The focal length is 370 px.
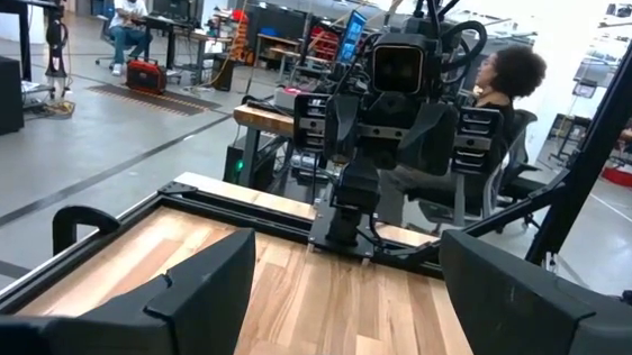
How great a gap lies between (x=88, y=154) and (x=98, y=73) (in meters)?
3.045

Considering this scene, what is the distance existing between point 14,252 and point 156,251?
5.611 ft

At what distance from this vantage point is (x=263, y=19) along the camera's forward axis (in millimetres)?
4950

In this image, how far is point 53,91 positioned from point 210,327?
15.362 feet

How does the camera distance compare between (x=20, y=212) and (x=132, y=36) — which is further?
(x=132, y=36)

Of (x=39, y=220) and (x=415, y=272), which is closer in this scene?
(x=415, y=272)

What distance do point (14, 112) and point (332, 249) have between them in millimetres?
3521

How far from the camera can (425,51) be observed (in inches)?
12.78

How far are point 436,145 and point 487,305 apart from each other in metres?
0.254

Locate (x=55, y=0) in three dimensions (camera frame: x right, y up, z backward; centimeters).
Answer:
(-261.3, 177.8, -368.9)

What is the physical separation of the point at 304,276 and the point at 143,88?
541.0 centimetres

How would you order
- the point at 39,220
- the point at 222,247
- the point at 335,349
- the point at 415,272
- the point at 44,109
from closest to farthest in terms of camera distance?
the point at 222,247 < the point at 335,349 < the point at 415,272 < the point at 39,220 < the point at 44,109

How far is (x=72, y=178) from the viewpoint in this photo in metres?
2.584

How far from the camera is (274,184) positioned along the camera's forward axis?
106.12 inches

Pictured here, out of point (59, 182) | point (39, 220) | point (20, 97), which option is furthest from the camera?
point (20, 97)

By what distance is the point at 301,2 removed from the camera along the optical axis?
15.715ft

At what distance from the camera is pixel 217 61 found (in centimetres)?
531.6

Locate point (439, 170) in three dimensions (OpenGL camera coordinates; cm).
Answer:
(10.9, 0.6, -32.2)

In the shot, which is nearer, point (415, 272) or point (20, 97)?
point (415, 272)

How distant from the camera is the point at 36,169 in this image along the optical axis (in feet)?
8.517

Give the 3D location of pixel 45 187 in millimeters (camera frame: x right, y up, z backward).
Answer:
(-1779, -63, -2398)

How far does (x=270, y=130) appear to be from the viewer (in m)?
1.761

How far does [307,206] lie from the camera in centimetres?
85.7
